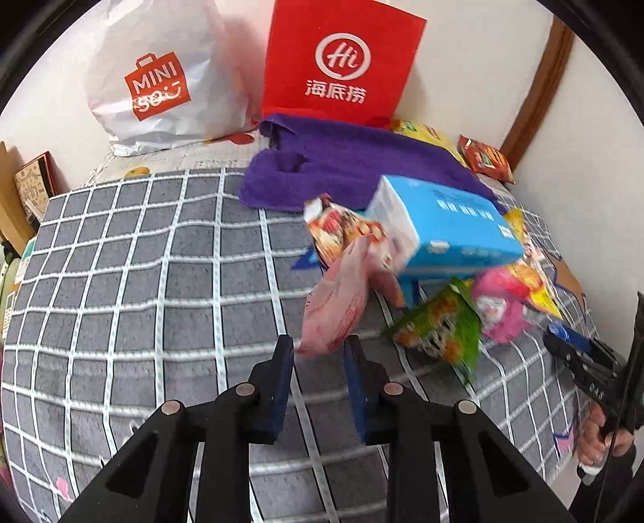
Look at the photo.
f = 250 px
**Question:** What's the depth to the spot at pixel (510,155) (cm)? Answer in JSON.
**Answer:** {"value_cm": 50.1}

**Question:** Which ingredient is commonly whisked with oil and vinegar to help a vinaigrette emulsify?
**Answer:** Mustard

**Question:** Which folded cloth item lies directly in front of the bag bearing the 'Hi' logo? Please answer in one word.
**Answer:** Towel

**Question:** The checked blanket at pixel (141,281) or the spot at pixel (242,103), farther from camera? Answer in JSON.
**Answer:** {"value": "spot at pixel (242,103)"}

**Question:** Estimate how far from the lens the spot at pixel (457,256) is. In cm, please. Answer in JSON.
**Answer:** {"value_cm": 18.1}

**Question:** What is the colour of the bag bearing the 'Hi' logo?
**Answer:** The bag bearing the 'Hi' logo is red.

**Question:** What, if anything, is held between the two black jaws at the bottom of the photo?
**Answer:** Nothing is held between the two jaws, which are open.

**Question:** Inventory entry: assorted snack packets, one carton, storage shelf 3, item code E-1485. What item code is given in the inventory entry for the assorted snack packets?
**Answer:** The item code is E-1485.

